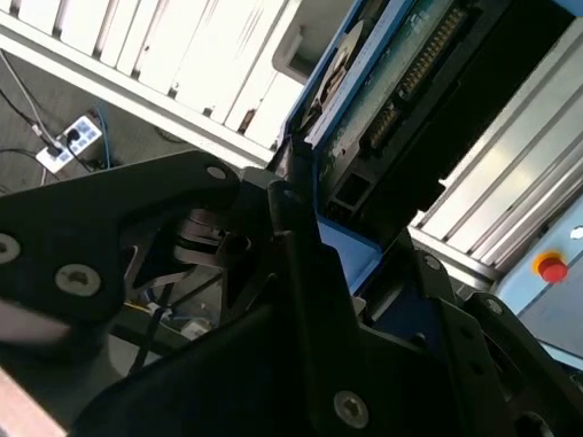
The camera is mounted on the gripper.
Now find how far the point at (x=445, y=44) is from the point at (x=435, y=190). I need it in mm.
Just about 38 mm.
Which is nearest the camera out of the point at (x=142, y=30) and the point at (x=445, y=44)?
The point at (x=445, y=44) is closer to the camera.
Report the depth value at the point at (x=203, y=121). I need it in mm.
Estimated at 487 mm.
